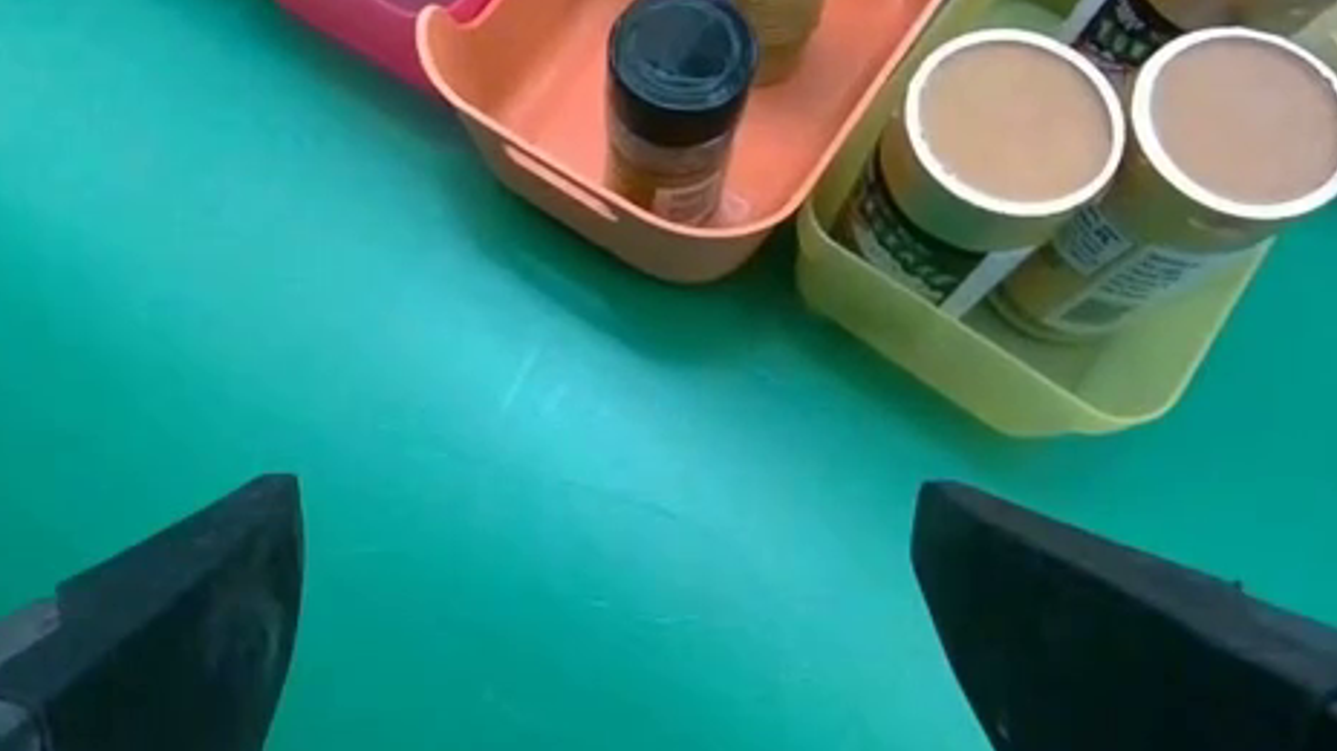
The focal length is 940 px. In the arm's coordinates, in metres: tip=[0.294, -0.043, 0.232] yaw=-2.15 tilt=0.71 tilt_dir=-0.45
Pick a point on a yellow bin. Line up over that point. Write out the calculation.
Yellow bin: at (1046, 391)
Where the gripper would land: (636, 628)
Offset right in the image ≈ 0.128 m
Offset up in the image ≈ 0.066 m
Image right, in the arm's axes = (cos(yaw), sin(yaw)) = (cos(-2.15), sin(-2.15)) = (-0.547, -0.837)
Image up, in the arm's axes = (-sin(yaw), cos(yaw)) = (0.837, -0.547)
Move = offset right × image right + offset up × image up = 0.128 × (-0.547, -0.837) + 0.066 × (0.837, -0.547) = (-0.015, -0.143) m
Target = tip + move = (0.294, -0.043) + (-0.015, -0.143) = (0.279, -0.186) m
Distance to move = √((-0.015)² + (-0.143)²) = 0.144 m
Lined up before the move (within 0.02 m)? 0.144 ≥ 0.02, so no
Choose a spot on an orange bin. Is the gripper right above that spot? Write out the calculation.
Orange bin: at (512, 62)
Where the gripper would land: (636, 628)
Offset right in the image ≈ -0.040 m
Offset up in the image ≈ 0.214 m
Image right, in the arm's axes = (cos(yaw), sin(yaw)) = (cos(-2.15), sin(-2.15)) = (-0.547, -0.837)
Image up, in the arm's axes = (-sin(yaw), cos(yaw)) = (0.837, -0.547)
Move = offset right × image right + offset up × image up = -0.040 × (-0.547, -0.837) + 0.214 × (0.837, -0.547) = (0.201, -0.084) m
Target = tip + move = (0.294, -0.043) + (0.201, -0.084) = (0.495, -0.127) m
Distance to move = √(0.201² + (-0.084)²) = 0.218 m
Lined up (within 0.02 m)? 0.218 ≥ 0.02, so no
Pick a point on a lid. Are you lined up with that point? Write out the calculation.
Lid: at (680, 41)
Where the gripper would land: (636, 628)
Offset right in the image ≈ 0.020 m
Offset up in the image ≈ 0.159 m
Image right, in the arm's axes = (cos(yaw), sin(yaw)) = (cos(-2.15), sin(-2.15)) = (-0.547, -0.837)
Image up, in the arm's axes = (-sin(yaw), cos(yaw)) = (0.837, -0.547)
Move = offset right × image right + offset up × image up = 0.020 × (-0.547, -0.837) + 0.159 × (0.837, -0.547) = (0.122, -0.104) m
Target = tip + move = (0.294, -0.043) + (0.122, -0.104) = (0.416, -0.147) m
Distance to move = √(0.122² + (-0.104)²) = 0.160 m
Lined up (within 0.02 m)? 0.160 ≥ 0.02, so no
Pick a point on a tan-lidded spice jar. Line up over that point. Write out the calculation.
Tan-lidded spice jar: at (1000, 145)
Where the gripper would land: (636, 628)
Offset right in the image ≈ 0.104 m
Offset up in the image ≈ 0.118 m
Image right, in the arm's axes = (cos(yaw), sin(yaw)) = (cos(-2.15), sin(-2.15)) = (-0.547, -0.837)
Image up, in the arm's axes = (-sin(yaw), cos(yaw)) = (0.837, -0.547)
Move = offset right × image right + offset up × image up = 0.104 × (-0.547, -0.837) + 0.118 × (0.837, -0.547) = (0.042, -0.152) m
Target = tip + move = (0.294, -0.043) + (0.042, -0.152) = (0.336, -0.195) m
Distance to move = √(0.042² + (-0.152)²) = 0.158 m
Lined up before the move (within 0.02 m)? 0.158 ≥ 0.02, so no
